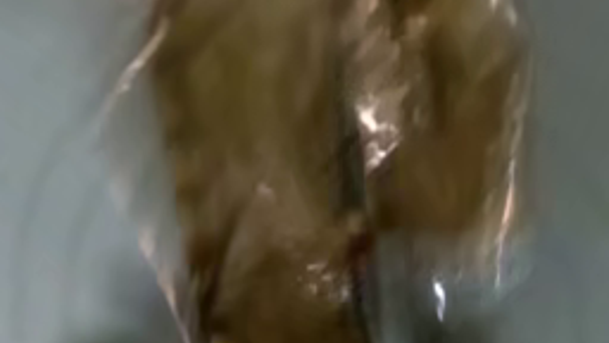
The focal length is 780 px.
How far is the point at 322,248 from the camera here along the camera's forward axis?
90 millimetres

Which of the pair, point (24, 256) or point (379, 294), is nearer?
point (379, 294)

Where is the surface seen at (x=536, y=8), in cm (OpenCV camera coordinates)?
(2.8, -2.0, 9.0)

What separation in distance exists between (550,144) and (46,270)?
0.235ft

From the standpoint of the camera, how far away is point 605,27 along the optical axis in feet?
0.29

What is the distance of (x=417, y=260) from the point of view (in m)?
0.09

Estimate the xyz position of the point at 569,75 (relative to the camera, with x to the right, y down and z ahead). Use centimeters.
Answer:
(3.3, -1.2, 9.2)

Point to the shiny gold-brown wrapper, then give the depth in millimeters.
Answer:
(334,122), 88 millimeters

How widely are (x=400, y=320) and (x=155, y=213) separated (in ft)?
0.12

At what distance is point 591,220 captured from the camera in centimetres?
9.6

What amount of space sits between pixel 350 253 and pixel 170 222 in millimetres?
26

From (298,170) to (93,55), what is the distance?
0.03 m

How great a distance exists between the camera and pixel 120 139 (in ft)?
0.34

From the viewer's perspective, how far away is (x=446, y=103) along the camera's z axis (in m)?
0.09

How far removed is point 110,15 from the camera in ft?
0.33

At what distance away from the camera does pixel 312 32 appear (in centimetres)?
8.8

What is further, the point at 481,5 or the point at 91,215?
the point at 91,215
